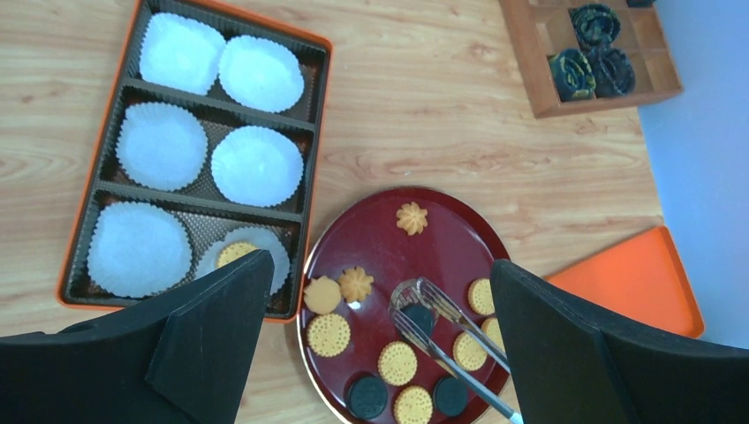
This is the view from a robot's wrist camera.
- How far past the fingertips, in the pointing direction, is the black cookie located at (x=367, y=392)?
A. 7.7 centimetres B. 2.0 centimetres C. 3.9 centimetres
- C. 3.9 centimetres
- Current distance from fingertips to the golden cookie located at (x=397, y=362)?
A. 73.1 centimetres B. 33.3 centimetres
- B. 33.3 centimetres
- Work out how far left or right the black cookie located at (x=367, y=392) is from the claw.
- 1.5 centimetres left
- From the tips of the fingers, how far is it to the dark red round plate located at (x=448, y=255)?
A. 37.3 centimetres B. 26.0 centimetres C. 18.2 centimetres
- A. 37.3 centimetres
